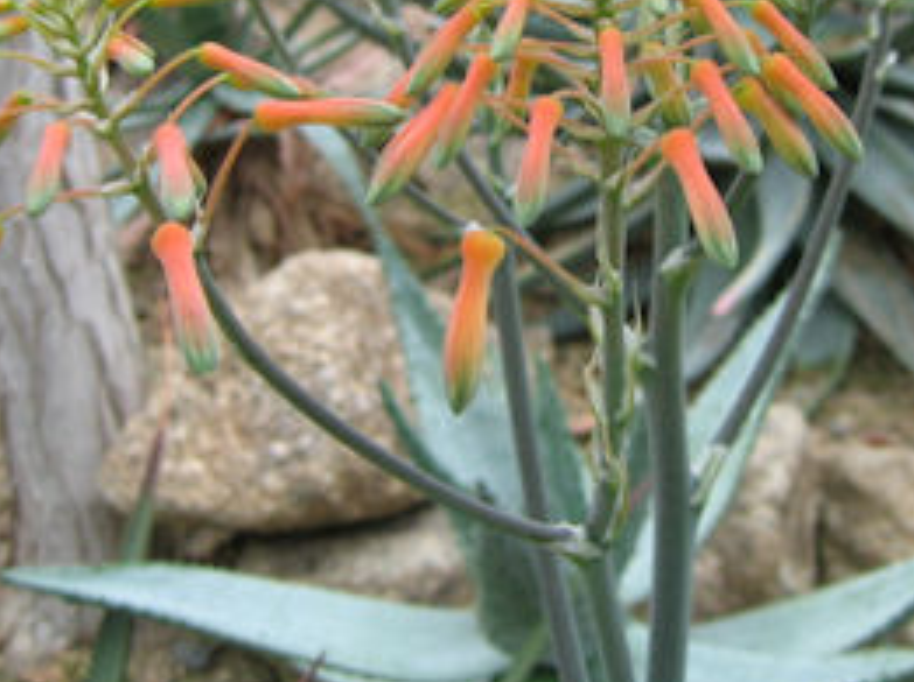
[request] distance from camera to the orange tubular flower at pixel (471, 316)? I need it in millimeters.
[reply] The orange tubular flower at pixel (471, 316) sits about 375 millimeters away.
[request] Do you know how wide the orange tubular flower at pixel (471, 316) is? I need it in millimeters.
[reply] roughly 8 millimeters
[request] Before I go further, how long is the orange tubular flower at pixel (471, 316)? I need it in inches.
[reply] Around 1.4 inches, longest side.
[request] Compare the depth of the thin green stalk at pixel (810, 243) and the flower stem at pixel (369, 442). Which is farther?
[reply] That's the thin green stalk.
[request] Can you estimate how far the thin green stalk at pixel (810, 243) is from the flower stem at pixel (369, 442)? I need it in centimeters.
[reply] Looks like 12.9 centimeters.
